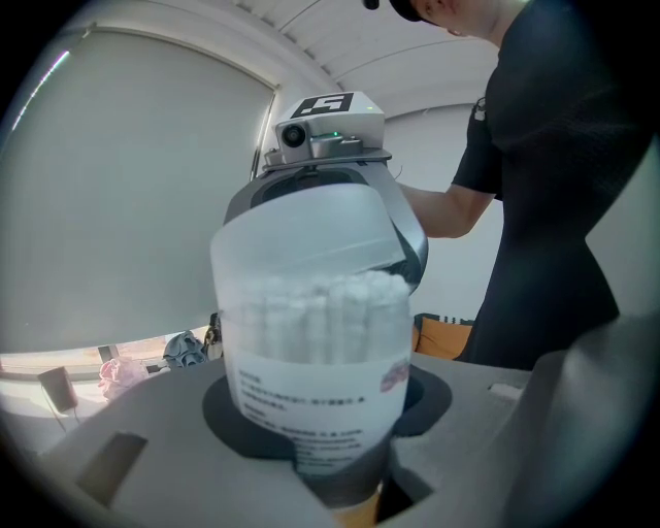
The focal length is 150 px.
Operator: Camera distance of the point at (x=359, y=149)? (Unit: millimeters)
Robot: About 106 millimeters.
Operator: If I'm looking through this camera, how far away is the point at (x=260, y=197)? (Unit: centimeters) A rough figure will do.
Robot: About 9 centimeters.
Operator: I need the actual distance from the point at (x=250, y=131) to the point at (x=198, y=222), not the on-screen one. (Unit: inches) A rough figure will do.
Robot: About 30 inches.
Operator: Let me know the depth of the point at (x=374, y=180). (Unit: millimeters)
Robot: About 80 millimeters.
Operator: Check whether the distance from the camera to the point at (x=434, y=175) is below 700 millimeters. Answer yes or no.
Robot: No.
